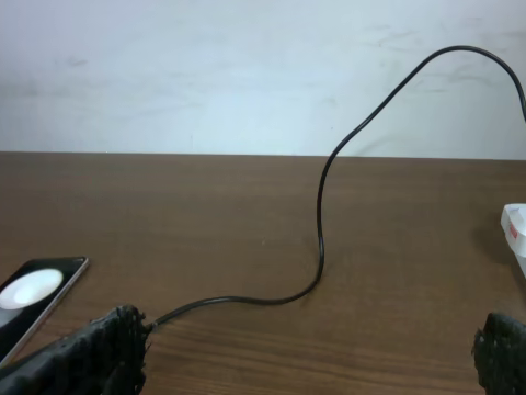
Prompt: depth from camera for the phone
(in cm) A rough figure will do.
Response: about 33 cm

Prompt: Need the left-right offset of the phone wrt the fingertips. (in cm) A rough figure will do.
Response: left by 29 cm

